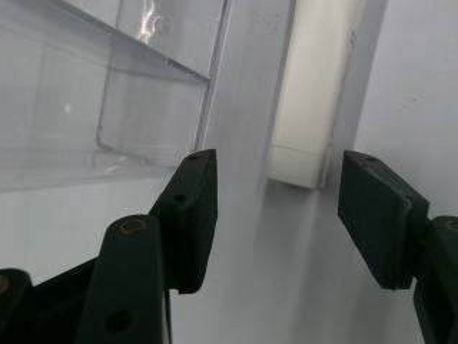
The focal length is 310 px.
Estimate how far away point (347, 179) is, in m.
0.10
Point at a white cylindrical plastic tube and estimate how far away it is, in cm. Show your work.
Pixel: (314, 92)
Opposite edges: (282, 82), (339, 95)
Apparent span = √((339 - 282)² + (95 - 82)²) = 58 px
Actual span ≈ 2.0 cm
Depth = focal length × actual span / apparent span = 310 × 2.0 / 58 = 10.7 cm
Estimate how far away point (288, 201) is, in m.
0.13
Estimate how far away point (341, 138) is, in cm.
12.0
